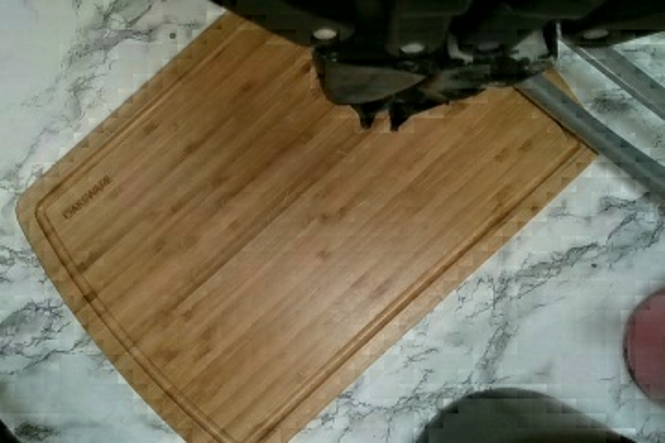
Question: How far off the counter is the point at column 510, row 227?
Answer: 0.016 metres

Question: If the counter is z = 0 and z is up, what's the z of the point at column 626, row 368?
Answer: 0.000 metres

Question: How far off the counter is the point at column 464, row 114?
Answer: 0.015 metres

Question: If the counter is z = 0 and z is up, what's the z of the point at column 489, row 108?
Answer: 0.015 metres

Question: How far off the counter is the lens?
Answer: 0.470 metres

